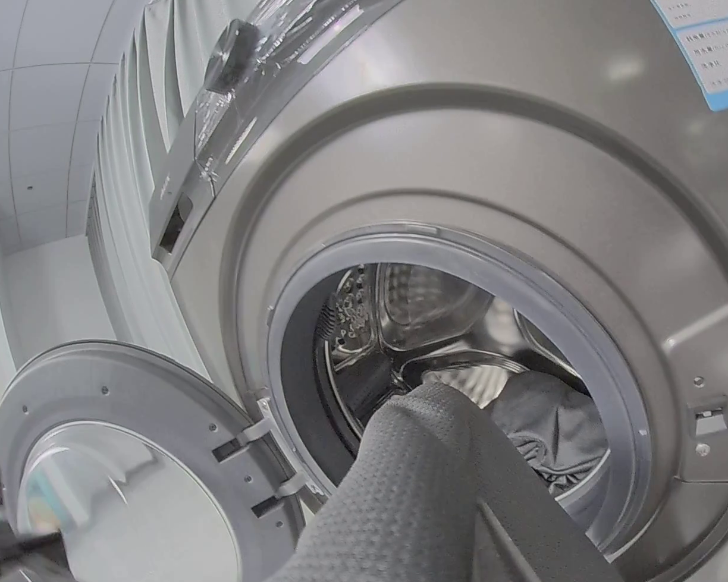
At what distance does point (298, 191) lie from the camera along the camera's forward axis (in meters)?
0.22

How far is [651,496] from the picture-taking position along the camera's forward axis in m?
0.10

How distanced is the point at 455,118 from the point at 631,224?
0.10 meters

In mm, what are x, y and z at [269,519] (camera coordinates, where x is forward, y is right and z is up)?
(292, -119, -246)

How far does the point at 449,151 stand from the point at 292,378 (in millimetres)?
241

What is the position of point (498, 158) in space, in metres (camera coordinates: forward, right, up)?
(0.131, 0.059, 0.064)

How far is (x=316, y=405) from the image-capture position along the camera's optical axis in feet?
1.05

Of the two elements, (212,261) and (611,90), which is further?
(212,261)

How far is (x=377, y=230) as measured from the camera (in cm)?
18.3

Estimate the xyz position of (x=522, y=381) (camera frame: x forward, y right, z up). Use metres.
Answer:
(0.342, 0.196, -0.113)

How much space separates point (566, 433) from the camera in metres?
0.24

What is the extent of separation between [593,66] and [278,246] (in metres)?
0.23

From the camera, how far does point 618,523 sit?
0.381 feet

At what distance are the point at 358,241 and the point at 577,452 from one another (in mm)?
275

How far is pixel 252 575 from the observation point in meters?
0.27

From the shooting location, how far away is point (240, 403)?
0.35 meters

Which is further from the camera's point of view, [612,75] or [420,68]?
[420,68]

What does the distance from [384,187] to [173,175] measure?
28.9 centimetres

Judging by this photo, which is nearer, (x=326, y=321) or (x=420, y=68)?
(x=420, y=68)

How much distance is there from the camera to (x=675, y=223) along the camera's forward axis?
8.5cm

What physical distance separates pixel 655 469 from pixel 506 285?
0.14m
